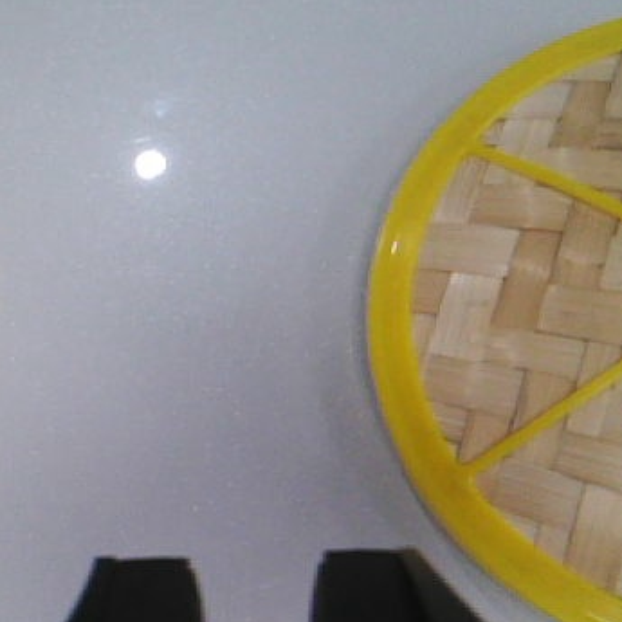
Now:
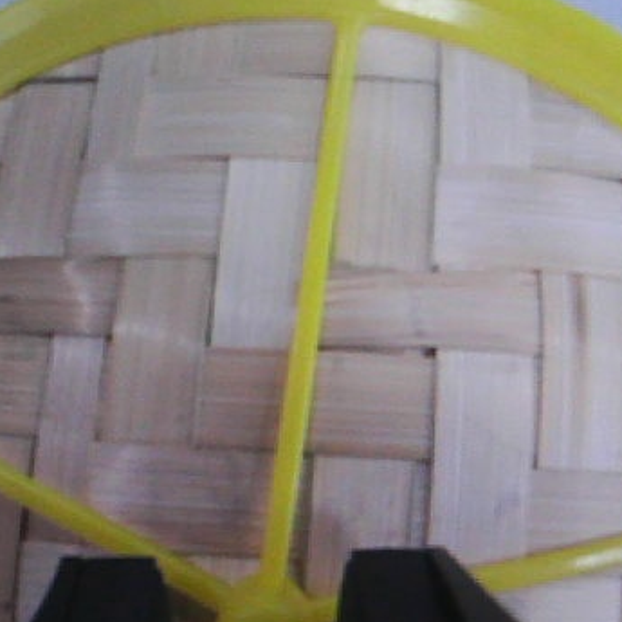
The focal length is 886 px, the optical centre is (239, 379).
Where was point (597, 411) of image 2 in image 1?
out of view
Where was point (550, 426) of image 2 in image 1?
out of view
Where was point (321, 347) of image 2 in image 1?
out of view
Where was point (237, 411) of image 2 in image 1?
out of view
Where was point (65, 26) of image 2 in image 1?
out of view
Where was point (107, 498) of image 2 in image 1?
out of view
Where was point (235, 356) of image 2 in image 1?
out of view
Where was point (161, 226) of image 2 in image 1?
out of view
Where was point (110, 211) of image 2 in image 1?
out of view
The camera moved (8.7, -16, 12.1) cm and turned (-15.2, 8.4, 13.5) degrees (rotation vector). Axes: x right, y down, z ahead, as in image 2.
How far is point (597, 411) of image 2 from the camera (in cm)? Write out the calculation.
Match in image 1: out of view, so can't triangulate
Depth by eye ≈ 14.1 cm
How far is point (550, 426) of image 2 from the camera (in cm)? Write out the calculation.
Match in image 1: out of view, so can't triangulate
Depth by eye ≈ 13.9 cm
